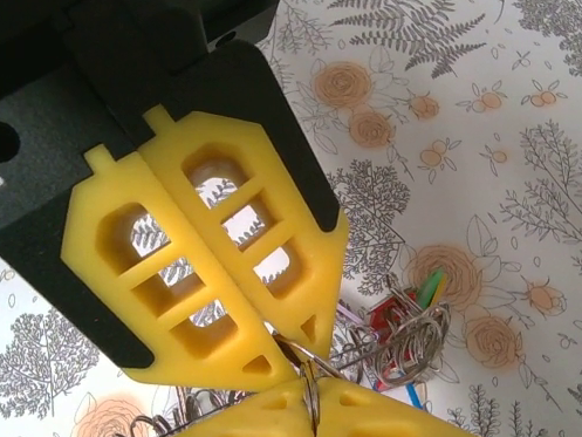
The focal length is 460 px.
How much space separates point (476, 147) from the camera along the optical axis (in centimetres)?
28.4

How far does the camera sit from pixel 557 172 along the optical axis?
10.67 inches

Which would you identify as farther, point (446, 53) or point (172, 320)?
point (446, 53)

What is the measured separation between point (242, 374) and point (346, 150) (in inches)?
8.50

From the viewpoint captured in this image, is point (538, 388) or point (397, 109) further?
point (397, 109)

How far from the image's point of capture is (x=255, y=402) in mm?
79

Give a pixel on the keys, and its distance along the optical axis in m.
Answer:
(431, 335), 0.230 m

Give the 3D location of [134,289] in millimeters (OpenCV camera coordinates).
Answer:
(-28, 13, 83)

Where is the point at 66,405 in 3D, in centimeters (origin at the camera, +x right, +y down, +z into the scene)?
(-11.9, 9.9, 24.3)

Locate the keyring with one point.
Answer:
(309,355)

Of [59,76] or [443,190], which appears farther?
[443,190]

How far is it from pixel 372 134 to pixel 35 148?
24.4 centimetres

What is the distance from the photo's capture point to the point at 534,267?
0.25 metres

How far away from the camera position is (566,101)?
0.956ft

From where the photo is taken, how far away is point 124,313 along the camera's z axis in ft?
0.27

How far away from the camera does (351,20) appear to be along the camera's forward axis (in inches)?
13.26

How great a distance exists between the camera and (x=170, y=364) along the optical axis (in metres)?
0.09

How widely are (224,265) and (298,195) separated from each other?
0.02m

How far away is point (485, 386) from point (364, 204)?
11.9cm
